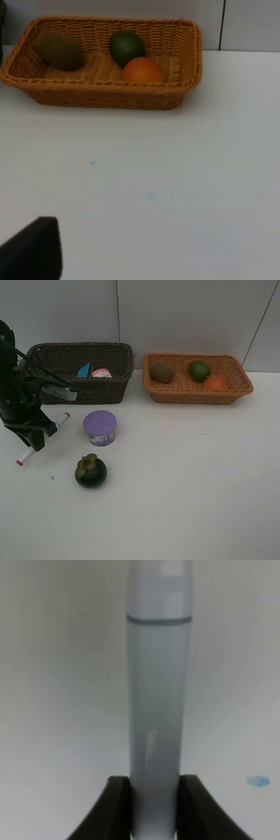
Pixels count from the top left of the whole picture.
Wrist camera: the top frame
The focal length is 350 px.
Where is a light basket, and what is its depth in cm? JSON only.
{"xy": [21, 75], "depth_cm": 54.6}
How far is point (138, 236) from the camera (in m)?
0.408
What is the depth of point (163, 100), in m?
0.526
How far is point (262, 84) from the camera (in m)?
0.603
